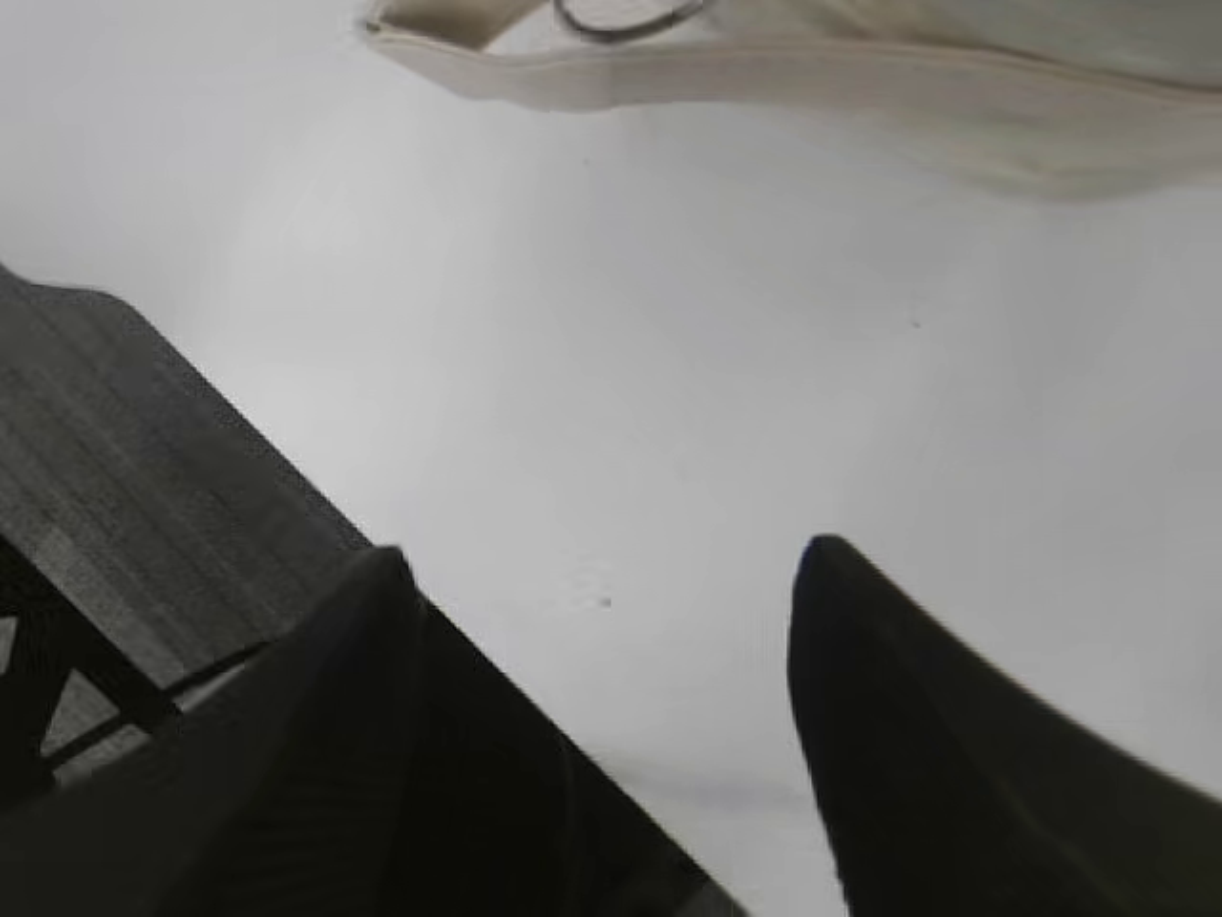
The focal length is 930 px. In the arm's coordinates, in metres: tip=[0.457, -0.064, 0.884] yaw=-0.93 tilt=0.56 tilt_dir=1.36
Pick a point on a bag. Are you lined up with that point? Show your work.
Bag: at (944, 75)
Spot straight below the gripper: (780, 519)
Gap right in the picture ~ 0.038 m
Gap up in the picture ~ 0.101 m
Picture right, in the arm's axes = (cos(yaw), sin(yaw)) = (cos(-0.93), sin(-0.93)) = (0.598, -0.802)
Picture up, in the arm's axes = (-sin(yaw), cos(yaw)) = (0.802, 0.598)
Move = gap right * picture right + gap up * picture up = 0.038 * (0.598, -0.802) + 0.101 * (0.802, 0.598) = (0.104, 0.030) m
New position = tip + move = (0.457, -0.064) + (0.104, 0.030) = (0.561, -0.034) m
Distance to move = sqrt(0.104**2 + 0.030**2) = 0.108 m
Lined up (within 0.02 m)? 0.108 >= 0.02, so no
